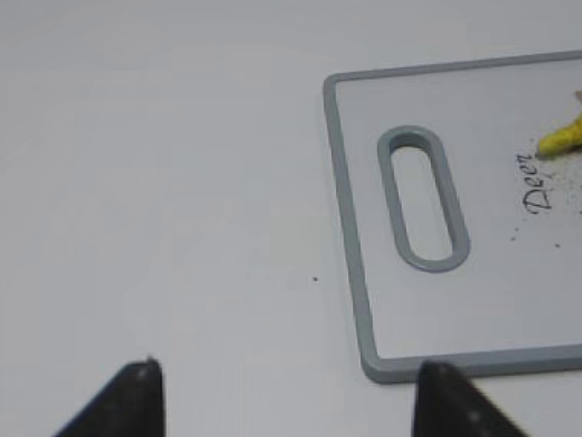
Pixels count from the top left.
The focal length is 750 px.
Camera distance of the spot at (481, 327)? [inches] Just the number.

15.0

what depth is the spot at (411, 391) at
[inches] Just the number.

14.4

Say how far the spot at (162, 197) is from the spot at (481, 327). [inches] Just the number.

8.0

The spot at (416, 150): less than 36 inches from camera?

Yes.

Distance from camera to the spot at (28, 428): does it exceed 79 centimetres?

No.

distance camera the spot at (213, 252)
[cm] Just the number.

42.9

